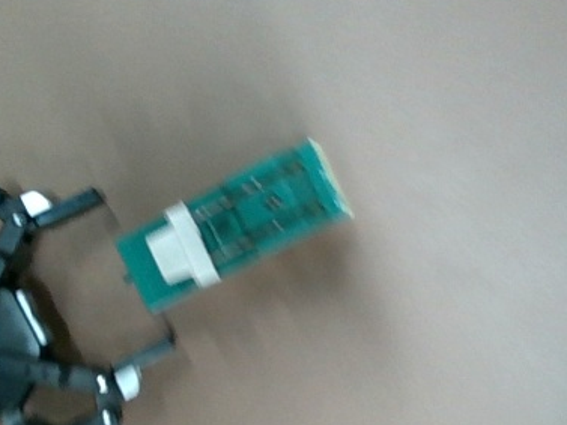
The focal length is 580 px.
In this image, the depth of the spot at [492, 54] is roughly 12.3 in.
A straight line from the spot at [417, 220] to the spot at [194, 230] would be 4.8 in long.
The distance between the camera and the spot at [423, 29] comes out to 12.5 in.
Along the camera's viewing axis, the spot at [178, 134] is 13.3 in out.
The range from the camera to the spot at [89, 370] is 11.9 in.
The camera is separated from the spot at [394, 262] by 12.7 in.
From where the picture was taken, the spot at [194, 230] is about 11.2 in away.
